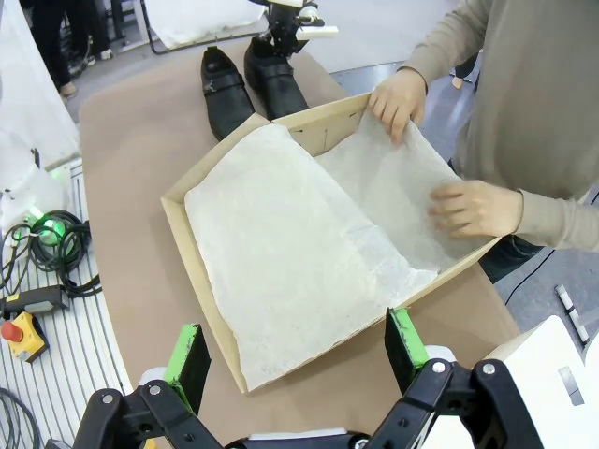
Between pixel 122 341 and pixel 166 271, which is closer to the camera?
pixel 122 341

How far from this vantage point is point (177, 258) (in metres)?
0.518

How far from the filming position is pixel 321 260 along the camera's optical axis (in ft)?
1.369

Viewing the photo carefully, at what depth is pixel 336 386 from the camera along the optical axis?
436 millimetres

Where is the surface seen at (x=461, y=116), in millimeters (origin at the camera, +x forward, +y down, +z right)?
(2088, -803, 1130)

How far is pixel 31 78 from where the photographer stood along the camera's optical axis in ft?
3.741

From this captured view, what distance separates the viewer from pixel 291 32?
56.7 centimetres

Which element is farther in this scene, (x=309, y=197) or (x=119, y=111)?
(x=119, y=111)

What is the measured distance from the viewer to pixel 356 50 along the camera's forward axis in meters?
2.371

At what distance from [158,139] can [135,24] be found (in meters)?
2.792

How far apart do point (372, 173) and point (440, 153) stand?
1530mm

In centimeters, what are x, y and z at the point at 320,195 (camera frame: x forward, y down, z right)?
(44.1, -4.8, 2.7)

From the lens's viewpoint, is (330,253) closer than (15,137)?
Yes

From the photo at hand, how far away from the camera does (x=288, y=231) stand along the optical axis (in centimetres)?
44.6

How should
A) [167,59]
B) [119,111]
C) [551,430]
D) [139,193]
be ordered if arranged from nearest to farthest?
[551,430]
[139,193]
[119,111]
[167,59]

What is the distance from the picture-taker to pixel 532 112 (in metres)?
0.419

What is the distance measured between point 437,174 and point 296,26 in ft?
1.219

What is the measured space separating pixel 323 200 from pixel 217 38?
2497 millimetres

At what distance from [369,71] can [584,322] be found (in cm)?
213.2

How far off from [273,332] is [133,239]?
294 millimetres

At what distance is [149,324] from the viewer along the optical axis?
0.464 metres

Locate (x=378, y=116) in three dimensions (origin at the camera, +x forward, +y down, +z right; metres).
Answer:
(0.523, -0.188, 0.128)

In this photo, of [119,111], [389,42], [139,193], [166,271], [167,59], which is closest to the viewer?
[166,271]
